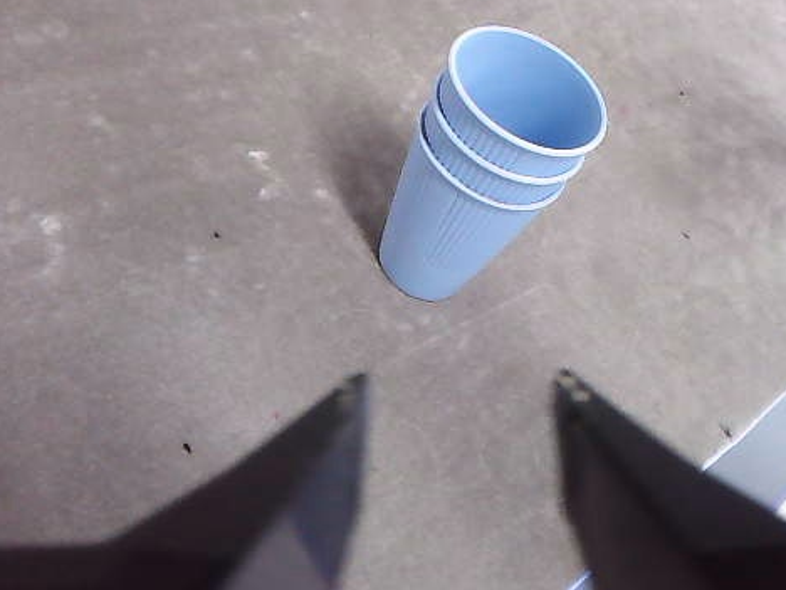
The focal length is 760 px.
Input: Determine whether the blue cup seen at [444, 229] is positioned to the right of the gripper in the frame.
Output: No.
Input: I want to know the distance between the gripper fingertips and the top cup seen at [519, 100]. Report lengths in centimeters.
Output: ~30.0 centimetres.
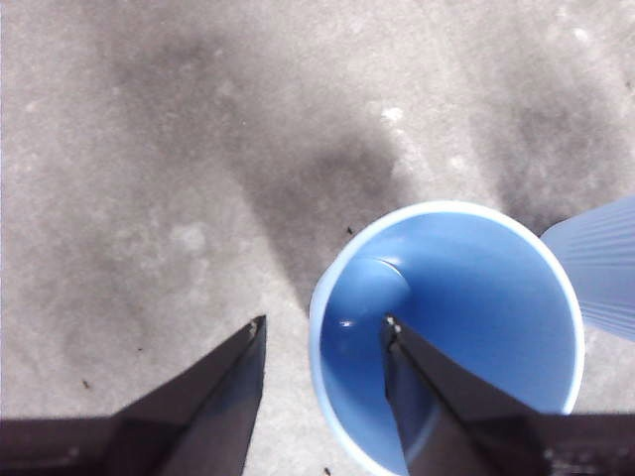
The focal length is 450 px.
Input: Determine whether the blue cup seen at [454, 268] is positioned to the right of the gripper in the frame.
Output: Yes.
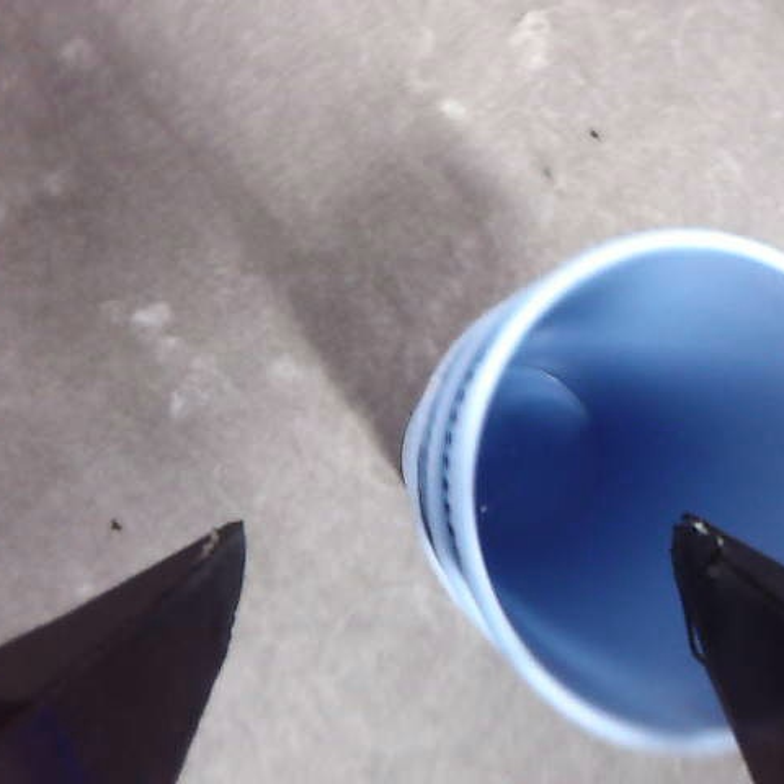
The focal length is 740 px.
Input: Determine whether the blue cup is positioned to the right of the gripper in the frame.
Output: Yes.
